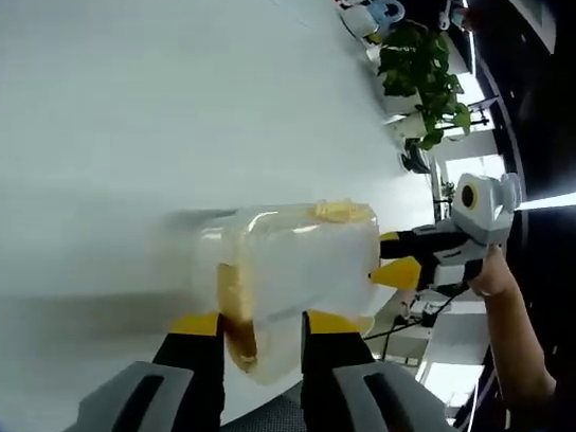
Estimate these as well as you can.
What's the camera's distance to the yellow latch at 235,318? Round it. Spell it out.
Ten centimetres.
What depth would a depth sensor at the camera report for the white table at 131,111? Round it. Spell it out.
Twelve centimetres.
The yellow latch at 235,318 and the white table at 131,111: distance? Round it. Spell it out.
Sixteen centimetres.
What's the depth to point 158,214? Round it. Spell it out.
Fourteen centimetres.
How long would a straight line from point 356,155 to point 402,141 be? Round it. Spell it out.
Forty-nine centimetres.
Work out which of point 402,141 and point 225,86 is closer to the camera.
Point 225,86.
